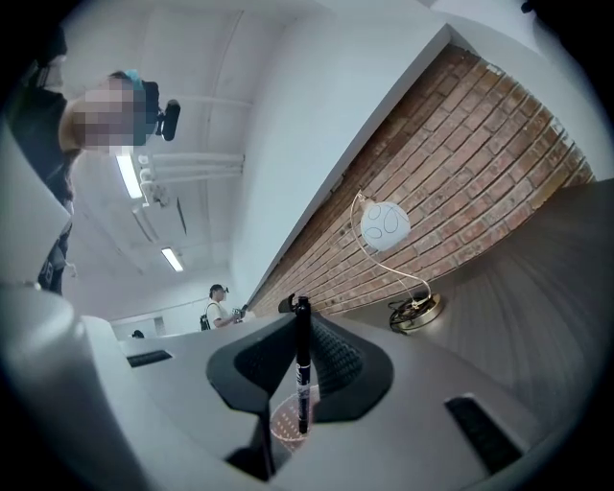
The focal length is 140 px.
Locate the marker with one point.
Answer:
[302, 364]

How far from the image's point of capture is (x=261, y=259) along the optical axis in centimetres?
171.0

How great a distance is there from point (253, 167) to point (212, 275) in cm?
415.4

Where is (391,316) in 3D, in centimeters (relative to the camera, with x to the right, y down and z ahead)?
(26.3, 22.8, 37.8)

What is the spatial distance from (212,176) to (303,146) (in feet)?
5.16

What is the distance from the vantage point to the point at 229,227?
10.222 feet

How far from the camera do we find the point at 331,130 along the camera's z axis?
0.61 metres

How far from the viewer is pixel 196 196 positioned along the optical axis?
7.010 feet

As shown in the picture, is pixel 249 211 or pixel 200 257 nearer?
pixel 249 211

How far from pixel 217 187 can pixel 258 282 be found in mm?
1768

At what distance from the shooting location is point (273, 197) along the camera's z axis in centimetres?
118.3

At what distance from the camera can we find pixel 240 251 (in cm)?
263.7

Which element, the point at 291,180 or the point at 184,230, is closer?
the point at 291,180

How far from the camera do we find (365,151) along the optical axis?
63.8cm

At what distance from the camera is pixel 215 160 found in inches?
60.54

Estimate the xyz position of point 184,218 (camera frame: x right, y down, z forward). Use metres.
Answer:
(-2.428, -0.494, 2.366)

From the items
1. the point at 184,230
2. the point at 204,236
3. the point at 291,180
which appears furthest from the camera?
the point at 204,236

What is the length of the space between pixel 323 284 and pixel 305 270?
232mm
